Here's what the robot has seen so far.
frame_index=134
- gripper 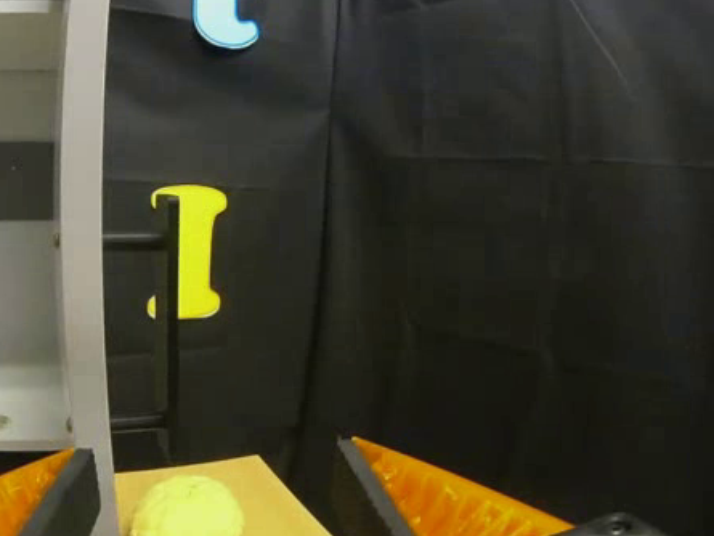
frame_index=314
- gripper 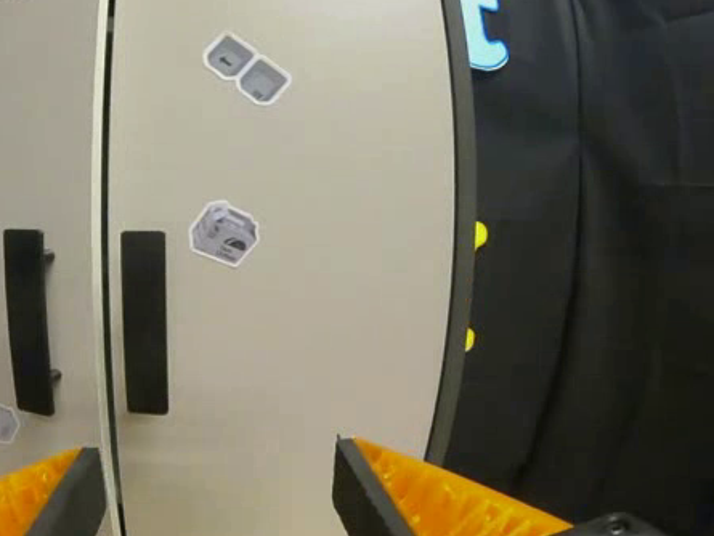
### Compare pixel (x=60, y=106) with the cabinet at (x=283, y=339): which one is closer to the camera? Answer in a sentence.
In the comparison between pixel (x=60, y=106) and the cabinet at (x=283, y=339), the closer to the camera is pixel (x=60, y=106).

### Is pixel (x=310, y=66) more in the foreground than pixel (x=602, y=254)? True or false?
True

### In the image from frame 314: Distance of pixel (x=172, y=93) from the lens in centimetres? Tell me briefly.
Pixel (x=172, y=93) sits 31.9 centimetres from the camera.

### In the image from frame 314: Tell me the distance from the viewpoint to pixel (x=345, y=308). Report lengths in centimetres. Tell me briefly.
In camera coordinates, pixel (x=345, y=308) has a depth of 37.2 centimetres.

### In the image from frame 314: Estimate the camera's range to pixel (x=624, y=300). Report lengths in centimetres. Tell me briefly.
Pixel (x=624, y=300) appears at a camera distance of 103.0 centimetres.

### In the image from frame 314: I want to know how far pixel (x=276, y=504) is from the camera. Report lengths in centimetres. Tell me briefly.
Pixel (x=276, y=504) sits 39.1 centimetres from the camera.

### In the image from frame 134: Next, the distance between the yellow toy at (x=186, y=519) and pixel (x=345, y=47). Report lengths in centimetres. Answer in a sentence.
A string stretched from the yellow toy at (x=186, y=519) to pixel (x=345, y=47) would measure 118.3 centimetres.

